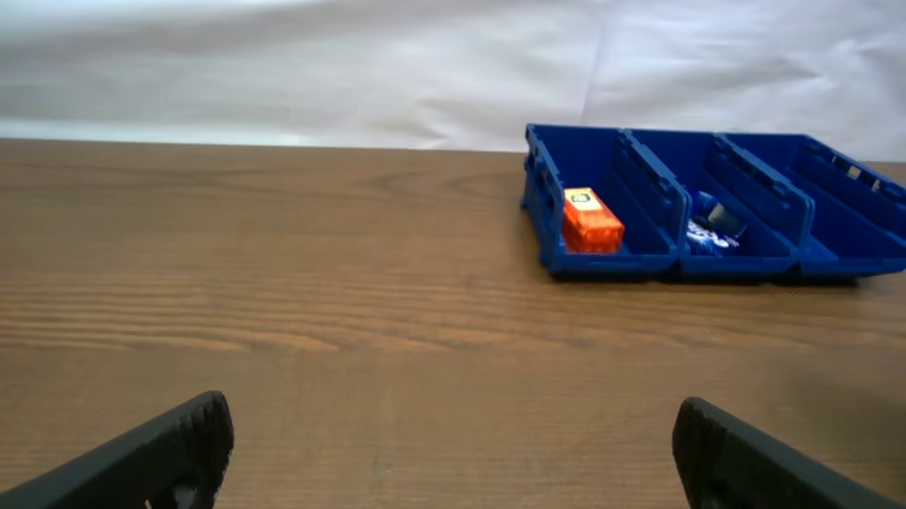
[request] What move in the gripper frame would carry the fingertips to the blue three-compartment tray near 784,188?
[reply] 0.259 m right, 0.042 m down, 0.302 m forward
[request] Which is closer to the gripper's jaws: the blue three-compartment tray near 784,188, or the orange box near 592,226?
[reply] the orange box
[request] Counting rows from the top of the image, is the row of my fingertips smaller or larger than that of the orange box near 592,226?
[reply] larger
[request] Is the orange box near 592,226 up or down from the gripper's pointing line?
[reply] down
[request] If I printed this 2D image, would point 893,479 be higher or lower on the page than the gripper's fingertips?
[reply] lower
